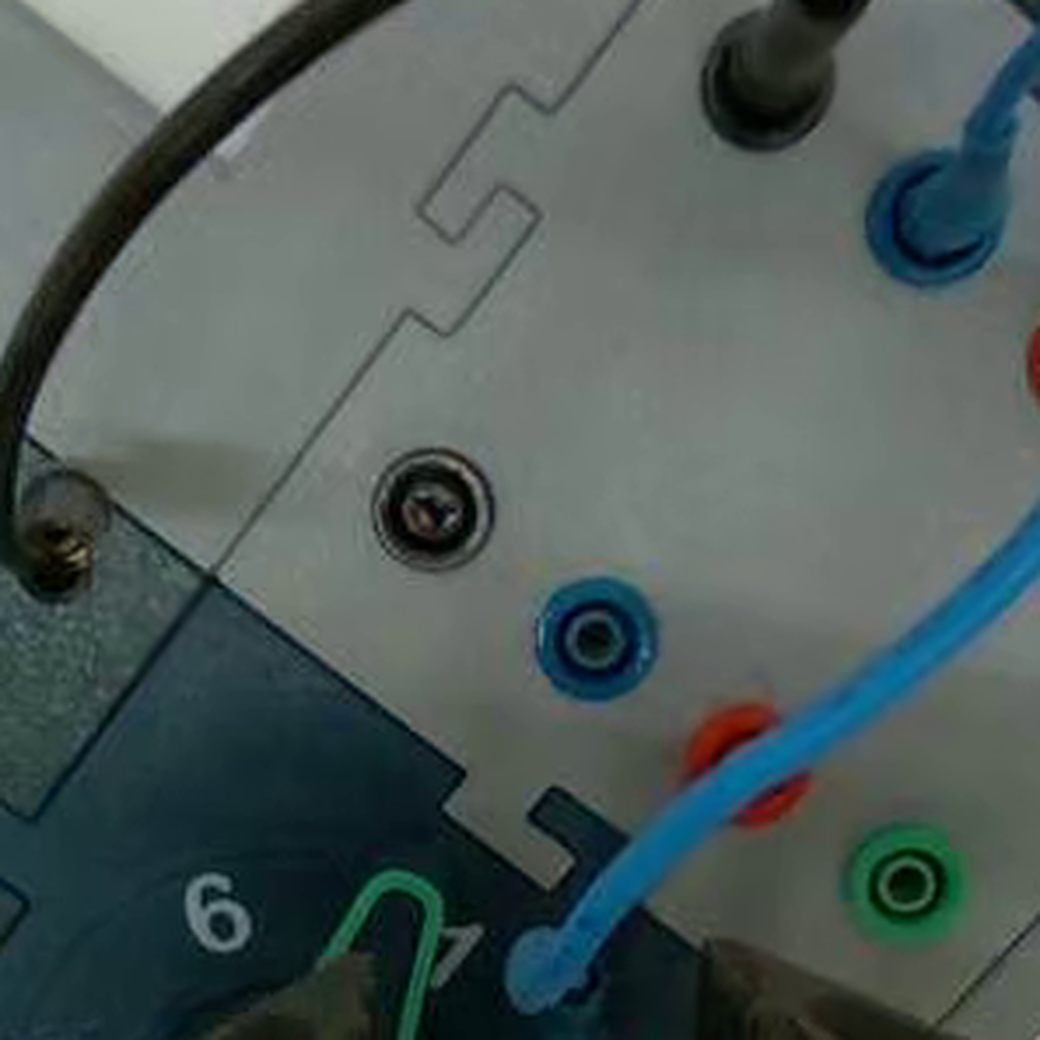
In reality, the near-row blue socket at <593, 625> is 1.3 centimeters wide.
